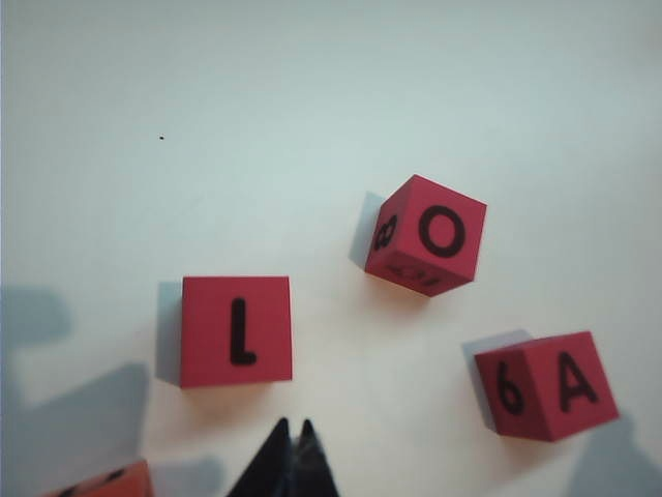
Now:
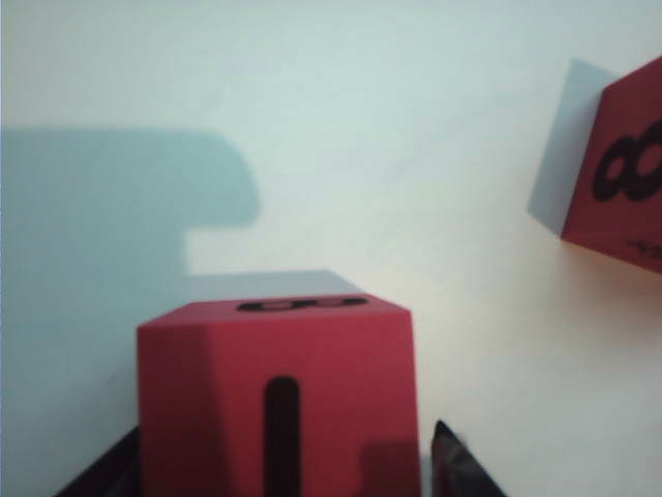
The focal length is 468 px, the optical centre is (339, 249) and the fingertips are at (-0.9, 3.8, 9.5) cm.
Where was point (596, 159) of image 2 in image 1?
[376, 234]
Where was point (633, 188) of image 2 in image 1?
[384, 243]
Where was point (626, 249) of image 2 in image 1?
[389, 272]
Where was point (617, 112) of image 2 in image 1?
[383, 214]
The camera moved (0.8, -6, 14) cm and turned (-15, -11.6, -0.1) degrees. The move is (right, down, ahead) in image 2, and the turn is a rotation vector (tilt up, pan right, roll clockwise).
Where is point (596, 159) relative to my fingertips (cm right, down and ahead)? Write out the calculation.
Same point in image 1: (376, 234)
Lens distortion: small
Without the rotation = (376, 234) rotated by (15, 11.6, 0.1) degrees = (479, 104)
Disparity in x = 479 - 596 = -117 px
Pixels from centre = 479 - 339 = 140 px
Depth = (focal length · move right - pixels from centre · move ahead) / disparity = (468 · 0.8 - 140 · 14) / (-117) = (374.4 - 1960) / (-117) = -1585.6 / (-117) = 13.6 cm
Right of the camera = (x - centre x) · depth / focal length = (596 - 339) · 13.6 / 468 = 7.5 cm
Down from the camera = (y - centre y) · depth / focal length = (159 - 249) · 13.6 / 468 = -2.6 cm
From the fingertips = (right, down, depth) - fingertips = (7.5, -2.6, 13.6) - (-0.9, 3.8, 9.5) = (8.4, -6.4, 4.1) cm
Is that point where the fingertips would close? no
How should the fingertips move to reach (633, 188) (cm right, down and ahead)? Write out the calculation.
Same point in image 1: (384, 243)
Lens distortion: small
Without the rotation = (384, 243) rotated by (15, 11.6, 0.1) degrees = (487, 114)
Disparity in x = 487 - 633 = -146 px
Pixels from centre = 487 - 339 = 148 px
Depth = (focal length · move right - pixels from centre · move ahead) / disparity = (468 · 0.8 - 148 · 14) / (-146) = (374.4 - 2072) / (-146) = -1697.6 / (-146) = 11.6 cm
Right of the camera = (x - centre x) · depth / focal length = (633 - 339) · 11.6 / 468 = 7.3 cm
Down from the camera = (y - centre y) · depth / focal length = (188 - 249) · 11.6 / 468 = -1.5 cm
From the fingertips = (right, down, depth) - fingertips = (7.3, -1.5, 11.6) - (-0.9, 3.8, 9.5) = (8.2, -5.3, 2.1) cm
Is that point where the fingertips would close? no
